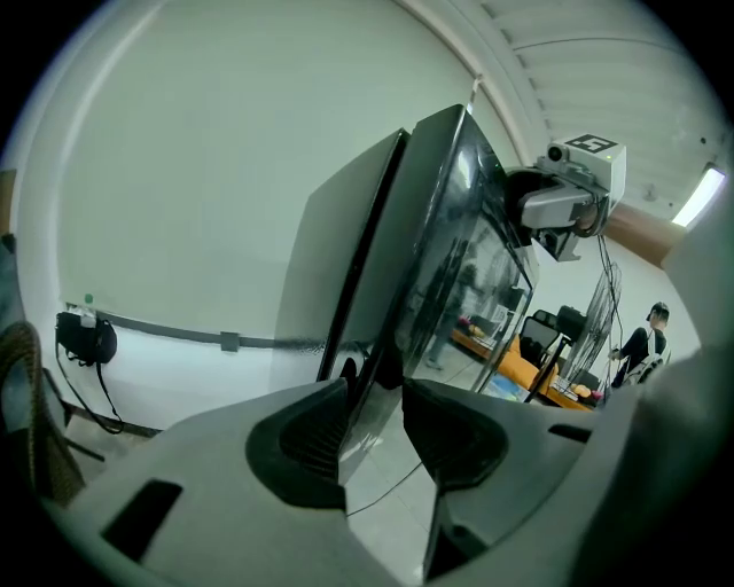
nearest to cam (the point at [250, 150]|the point at [218, 334]): The point at [250, 150].
the point at [233, 305] camera depth: 23.3 inches.
the point at [226, 347] depth estimate: 24.2 inches.
the point at [383, 134] camera distance: 23.6 inches.
the point at [240, 261] depth estimate: 21.6 inches.
camera-to-point at [272, 235] distance: 22.6 inches.
